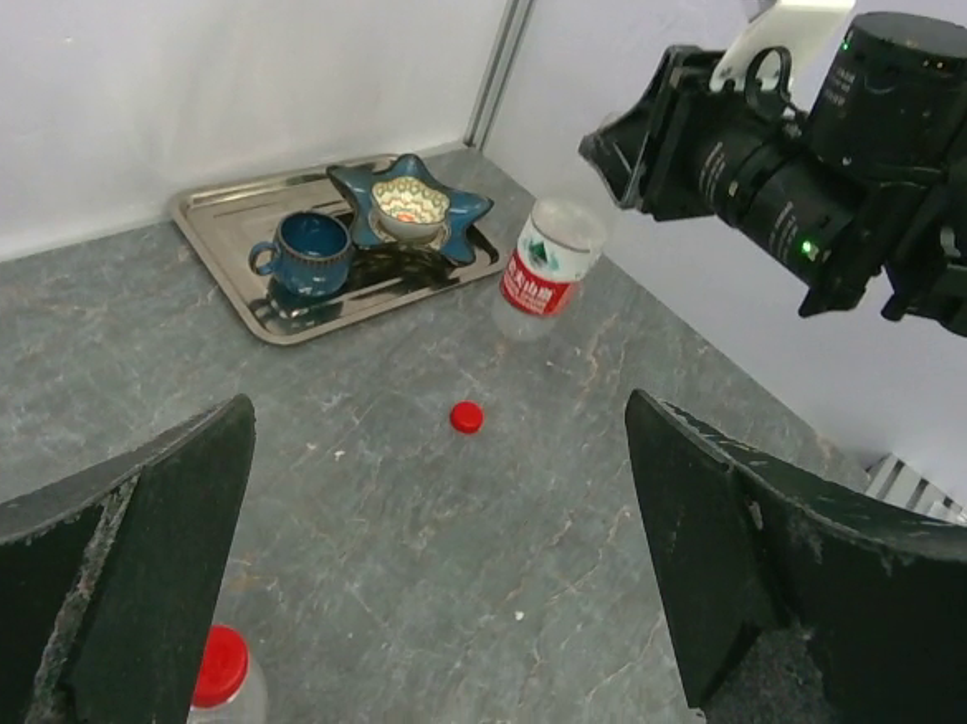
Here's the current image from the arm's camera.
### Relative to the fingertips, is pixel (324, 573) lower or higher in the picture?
lower

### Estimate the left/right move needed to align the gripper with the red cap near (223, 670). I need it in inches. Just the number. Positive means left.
3.8

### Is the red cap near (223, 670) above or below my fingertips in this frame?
below

